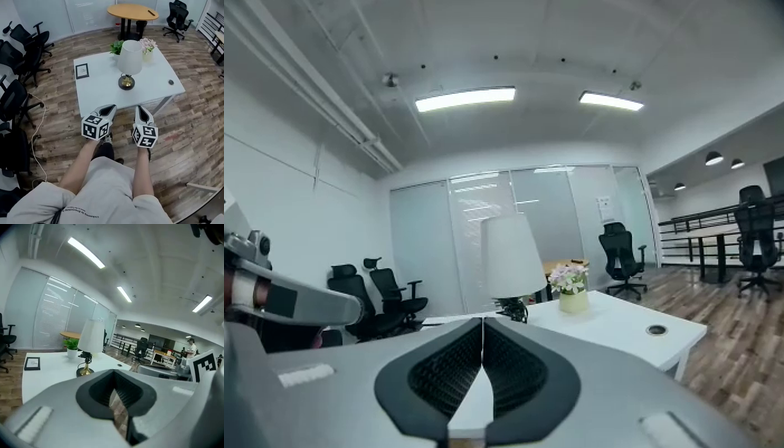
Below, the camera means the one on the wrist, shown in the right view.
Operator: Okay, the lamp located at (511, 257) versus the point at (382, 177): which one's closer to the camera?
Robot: lamp located at (511, 257)
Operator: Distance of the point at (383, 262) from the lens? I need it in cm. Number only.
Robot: 227
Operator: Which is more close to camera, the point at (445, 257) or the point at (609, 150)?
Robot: point at (445, 257)
